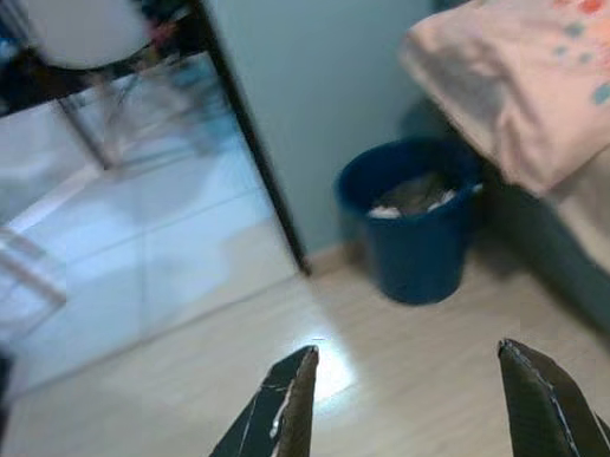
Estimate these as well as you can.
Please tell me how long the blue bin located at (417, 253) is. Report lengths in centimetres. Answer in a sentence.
From one end to the other, the blue bin located at (417, 253) is roughly 36.5 cm.
